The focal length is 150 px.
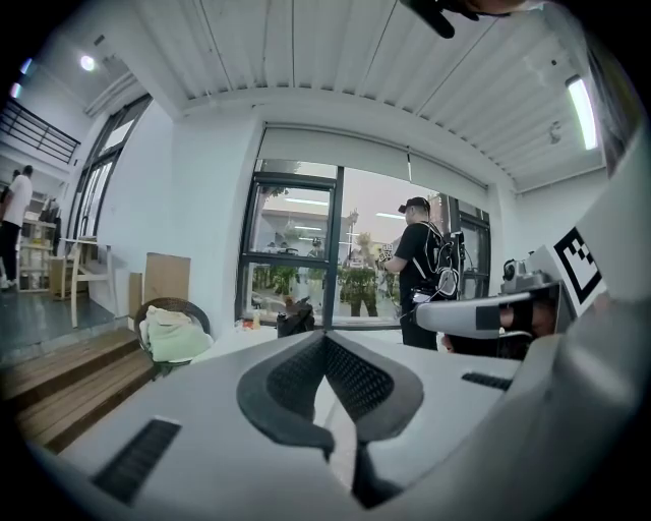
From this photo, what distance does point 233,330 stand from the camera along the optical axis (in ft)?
3.96

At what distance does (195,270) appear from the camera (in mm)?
1097

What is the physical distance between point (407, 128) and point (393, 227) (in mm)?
1221

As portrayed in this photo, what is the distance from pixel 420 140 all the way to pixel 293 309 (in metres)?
2.55

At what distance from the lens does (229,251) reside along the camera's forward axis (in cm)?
120.1

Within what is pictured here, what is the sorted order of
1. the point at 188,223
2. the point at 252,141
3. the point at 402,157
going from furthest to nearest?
the point at 402,157, the point at 252,141, the point at 188,223

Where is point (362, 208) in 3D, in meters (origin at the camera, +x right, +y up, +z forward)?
(0.415, 0.540, 1.615)

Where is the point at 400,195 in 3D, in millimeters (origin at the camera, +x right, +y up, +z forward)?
(913, 743, 1678)

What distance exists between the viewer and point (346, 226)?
1.59 meters

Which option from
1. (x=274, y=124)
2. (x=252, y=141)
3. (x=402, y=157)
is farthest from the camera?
(x=402, y=157)

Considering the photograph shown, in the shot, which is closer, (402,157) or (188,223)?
(188,223)

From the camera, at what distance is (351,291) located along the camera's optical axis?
5.277 ft

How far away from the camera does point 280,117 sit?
136.4 centimetres

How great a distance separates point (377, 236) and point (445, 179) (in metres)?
1.40

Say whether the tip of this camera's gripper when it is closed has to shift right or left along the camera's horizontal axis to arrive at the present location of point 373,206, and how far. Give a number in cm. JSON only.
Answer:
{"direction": "right", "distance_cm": 54.2}

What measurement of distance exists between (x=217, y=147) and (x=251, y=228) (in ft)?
3.04

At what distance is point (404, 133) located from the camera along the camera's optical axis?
143.5 centimetres

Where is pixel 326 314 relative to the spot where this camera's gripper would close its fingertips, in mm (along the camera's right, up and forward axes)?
(5, -518, 1355)

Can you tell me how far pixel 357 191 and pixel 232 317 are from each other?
1.83m

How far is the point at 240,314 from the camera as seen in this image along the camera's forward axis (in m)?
1.43

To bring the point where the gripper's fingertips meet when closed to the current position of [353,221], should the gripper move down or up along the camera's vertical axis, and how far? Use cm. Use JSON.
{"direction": "up", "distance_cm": 43.8}

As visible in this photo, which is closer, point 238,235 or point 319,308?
point 238,235

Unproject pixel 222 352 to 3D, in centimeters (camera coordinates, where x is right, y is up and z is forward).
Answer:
(-65.3, -61.0, 78.1)

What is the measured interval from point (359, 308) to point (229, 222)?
5.052 ft

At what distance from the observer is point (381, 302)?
5.448ft

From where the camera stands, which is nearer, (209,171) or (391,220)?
(209,171)

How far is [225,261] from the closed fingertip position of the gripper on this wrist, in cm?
133.0
